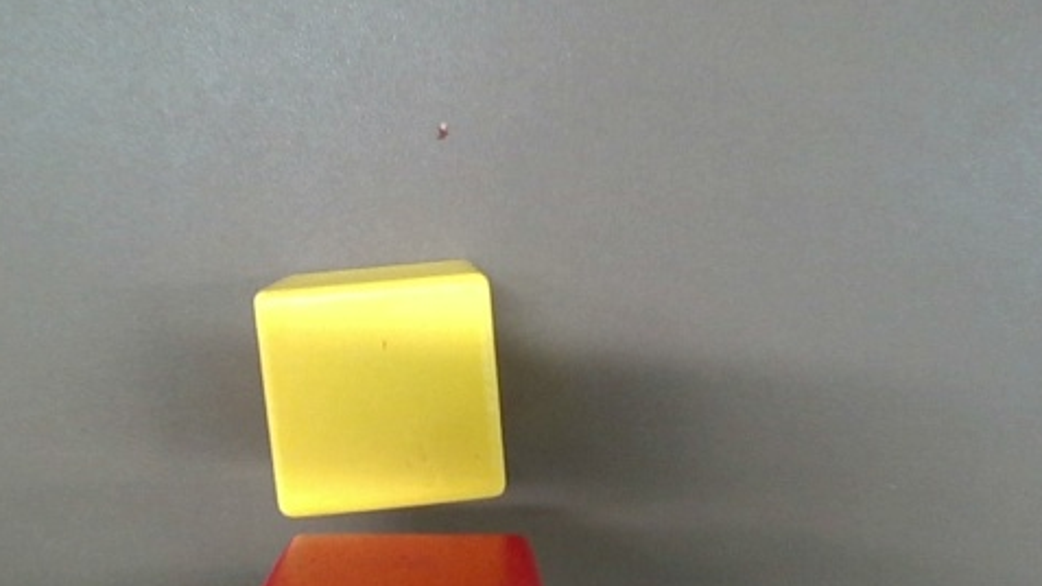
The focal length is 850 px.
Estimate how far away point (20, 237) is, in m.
0.21
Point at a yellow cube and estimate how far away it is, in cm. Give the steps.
Location: (376, 359)
Opposite edges: (266, 399), (496, 376)
Size in the image = √((496 − 266)² + (399 − 376)²) = 231 px
True size ≈ 4.9 cm
Depth = focal length × true size / size in the image = 850 × 4.9 / 231 = 18.0 cm
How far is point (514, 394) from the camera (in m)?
0.23
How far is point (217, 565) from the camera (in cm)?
23.0
